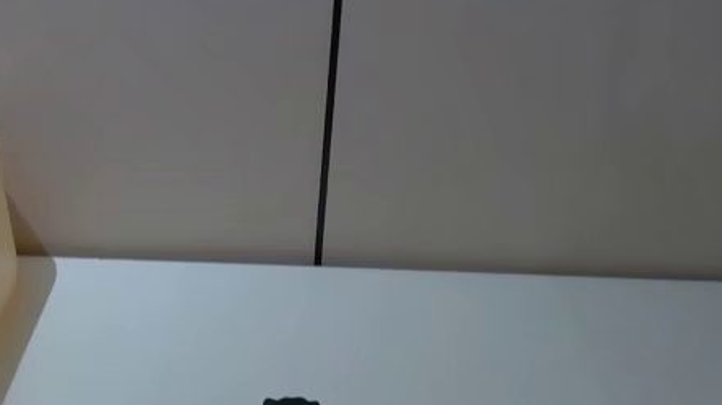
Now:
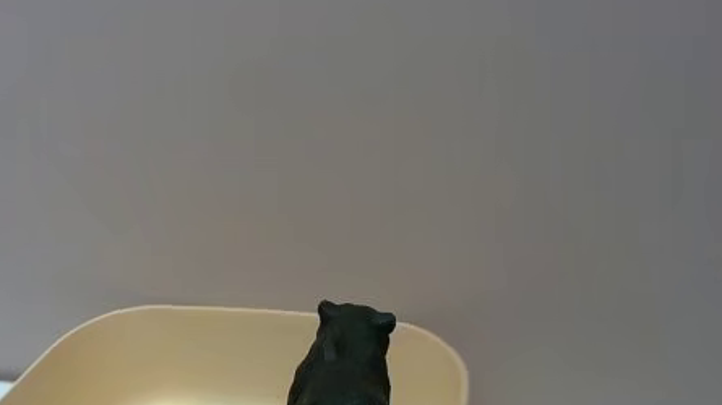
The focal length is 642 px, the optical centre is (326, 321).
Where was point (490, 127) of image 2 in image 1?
out of view
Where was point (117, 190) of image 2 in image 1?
out of view
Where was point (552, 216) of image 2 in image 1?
out of view
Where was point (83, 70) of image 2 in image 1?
out of view
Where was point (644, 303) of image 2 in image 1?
[197, 88]
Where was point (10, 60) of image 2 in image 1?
out of view
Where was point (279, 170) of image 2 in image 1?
out of view
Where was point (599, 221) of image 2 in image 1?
out of view
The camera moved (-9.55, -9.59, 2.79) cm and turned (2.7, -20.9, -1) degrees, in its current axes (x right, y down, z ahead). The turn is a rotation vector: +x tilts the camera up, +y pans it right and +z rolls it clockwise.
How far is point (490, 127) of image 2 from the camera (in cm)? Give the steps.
Match in image 1: out of view, so can't triangulate
Estimated depth ≈ 26.8 cm
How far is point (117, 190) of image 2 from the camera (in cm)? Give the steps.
Match in image 1: out of view, so can't triangulate
Estimated depth ≈ 34.2 cm
